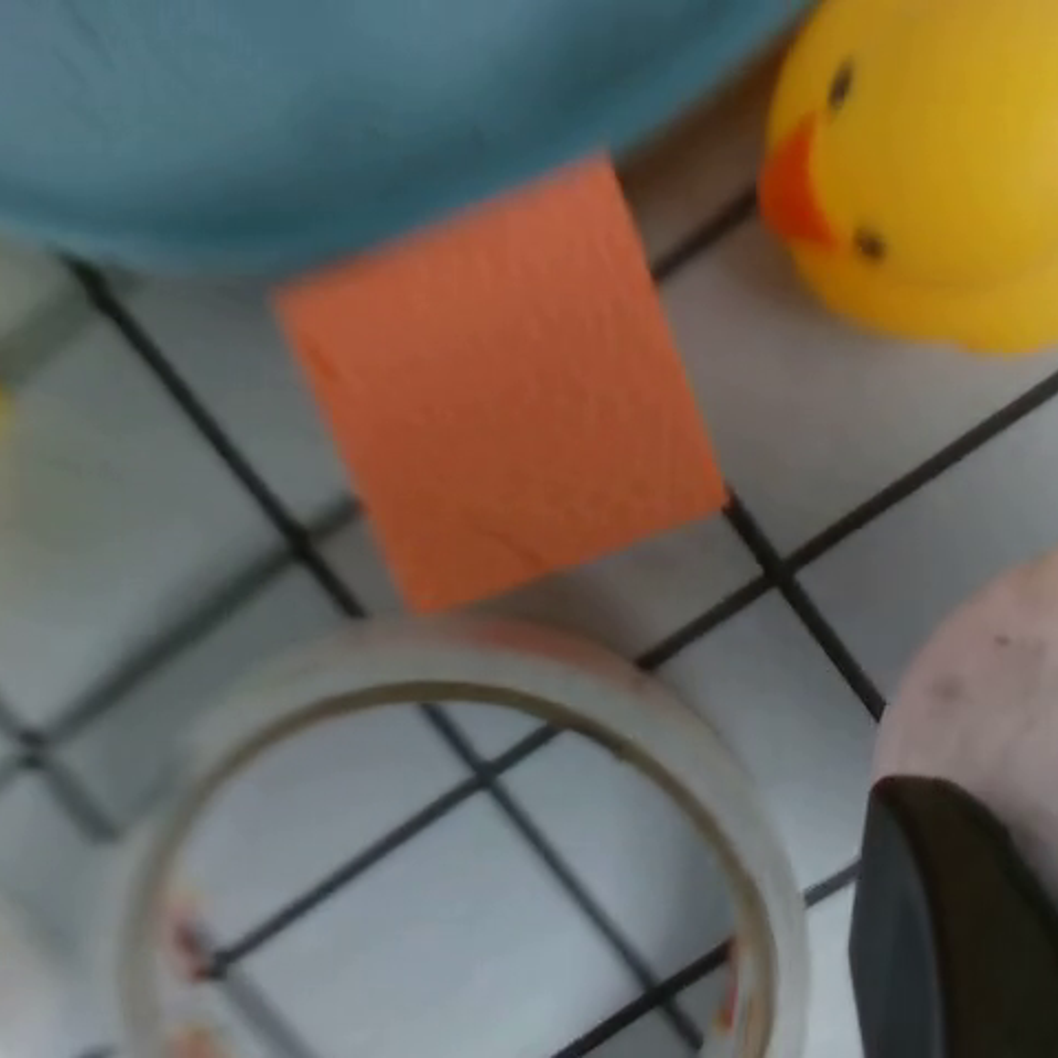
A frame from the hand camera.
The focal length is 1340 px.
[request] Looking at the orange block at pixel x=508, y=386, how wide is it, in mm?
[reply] 37 millimetres
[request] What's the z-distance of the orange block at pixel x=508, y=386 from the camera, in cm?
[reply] 14.3 centimetres
